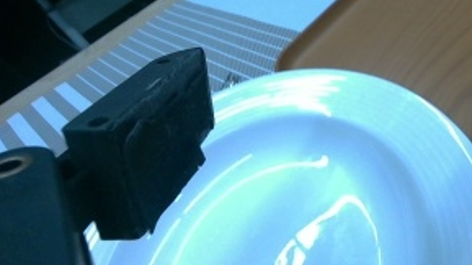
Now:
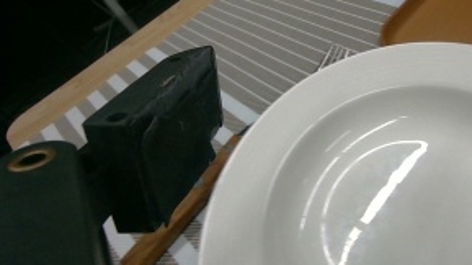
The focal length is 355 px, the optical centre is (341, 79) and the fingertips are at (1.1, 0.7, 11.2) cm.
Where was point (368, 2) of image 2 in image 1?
[278, 29]
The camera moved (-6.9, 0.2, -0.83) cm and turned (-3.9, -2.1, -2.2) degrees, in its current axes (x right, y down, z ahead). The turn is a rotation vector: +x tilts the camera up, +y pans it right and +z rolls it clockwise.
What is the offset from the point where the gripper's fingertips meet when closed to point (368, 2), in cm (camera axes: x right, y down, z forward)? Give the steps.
In image 1: (278, 29)
Lens distortion: small
With the camera's turn undone = (278, 29) rotated by (3.9, 2.1, 2.2) degrees = (293, 2)
Shift in x = 293 - 368 = -75 px
Pixels from centre = 293 - 341 = -48 px
Depth = (focal length * move right - pixels from centre * move ahead) / shift = (355 * (-6.9) - (-48) * (-0.83)) / (-75) = (-2449.5 - 39.84) / (-75) = -2489.34 / (-75) = 33.2 cm
Right of the camera = (x - centre x) * depth / focal length = (368 - 341) * 33.2 / 355 = 2.5 cm
Down from the camera = (y - centre y) * depth / focal length = (2 - 79) * 33.2 / 355 = -7.2 cm
Offset = (right, down, depth) - fingertips = (2.5, -7.2, 33.2) - (1.1, 0.7, 11.2) = (1.4, -7.9, 22.0) cm
Between the fingers? no
